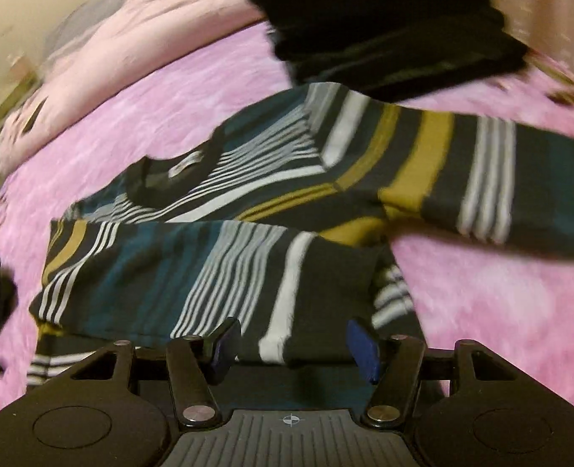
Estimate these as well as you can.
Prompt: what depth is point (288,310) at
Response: I'd estimate 0.220 m.

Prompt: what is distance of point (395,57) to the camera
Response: It's 0.304 m away.

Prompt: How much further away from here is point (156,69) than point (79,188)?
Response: 0.242 m.

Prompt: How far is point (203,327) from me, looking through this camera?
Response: 0.235 m, roughly.

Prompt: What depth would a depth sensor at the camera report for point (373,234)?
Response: 0.227 m.

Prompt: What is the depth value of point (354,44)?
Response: Roughly 0.301 m.

